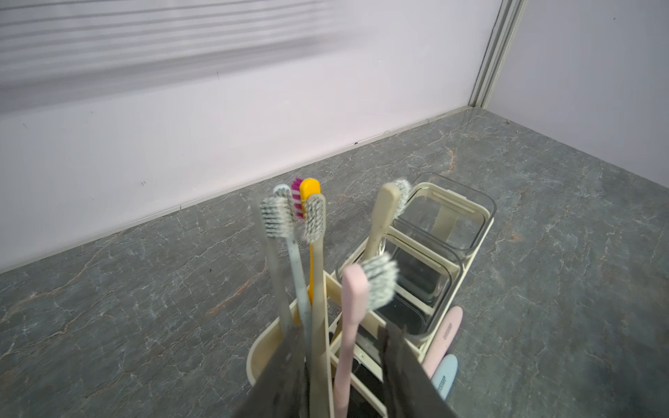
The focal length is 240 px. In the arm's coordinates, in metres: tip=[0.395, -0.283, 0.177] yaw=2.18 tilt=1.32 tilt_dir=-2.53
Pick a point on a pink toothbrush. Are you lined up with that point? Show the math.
Pink toothbrush: at (352, 290)
Where the gripper would land if it went straight down: (337, 339)
Gap right in the image ≈ 0.006 m
Gap up in the image ≈ 0.000 m
Image right, in the arm's axes = (cos(yaw), sin(yaw)) = (cos(2.18), sin(2.18)) = (-0.572, 0.820)
Image up, in the arm's axes = (-sin(yaw), cos(yaw)) = (-0.820, -0.572)
Move = gap right · image right + gap up · image up = 0.006 · (-0.572, 0.820) + 0.000 · (-0.820, -0.572) = (-0.003, 0.005) m
Goal = tip + move = (0.395, -0.283) + (-0.003, 0.005) = (0.392, -0.278) m
Length of the move = √((-0.003)² + 0.005²) = 0.006 m
Lined up (within 0.02 m)? 0.006 < 0.02, so yes
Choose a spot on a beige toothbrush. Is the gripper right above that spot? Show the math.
Beige toothbrush: at (318, 307)
Where the gripper would land if it went straight down: (337, 339)
Gap right in the image ≈ -0.012 m
Gap up in the image ≈ 0.032 m
Image right, in the arm's axes = (cos(yaw), sin(yaw)) = (cos(2.18), sin(2.18)) = (-0.572, 0.820)
Image up, in the arm's axes = (-sin(yaw), cos(yaw)) = (-0.820, -0.572)
Move = gap right · image right + gap up · image up = -0.012 · (-0.572, 0.820) + 0.032 · (-0.820, -0.572) = (-0.019, -0.028) m
Goal = tip + move = (0.395, -0.283) + (-0.019, -0.028) = (0.376, -0.311) m
Length of the move = √((-0.019)² + (-0.028)²) = 0.034 m
Lined up (within 0.02 m)? 0.034 ≥ 0.02, so no
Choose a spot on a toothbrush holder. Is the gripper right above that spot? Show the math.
Toothbrush holder: at (258, 356)
Where the gripper would land if it went straight down: (337, 339)
Gap right in the image ≈ -0.047 m
Gap up in the image ≈ 0.011 m, after correcting for the viewing angle (in raw pixels, the point is below the landing spot)
Image right, in the arm's axes = (cos(yaw), sin(yaw)) = (cos(2.18), sin(2.18)) = (-0.572, 0.820)
Image up, in the arm's axes = (-sin(yaw), cos(yaw)) = (-0.820, -0.572)
Move = gap right · image right + gap up · image up = -0.047 · (-0.572, 0.820) + 0.011 · (-0.820, -0.572) = (0.018, -0.045) m
Goal = tip + move = (0.395, -0.283) + (0.018, -0.045) = (0.413, -0.328) m
Length of the move = √(0.018² + (-0.045)²) = 0.048 m
Lined up (within 0.02 m)? 0.048 ≥ 0.02, so no
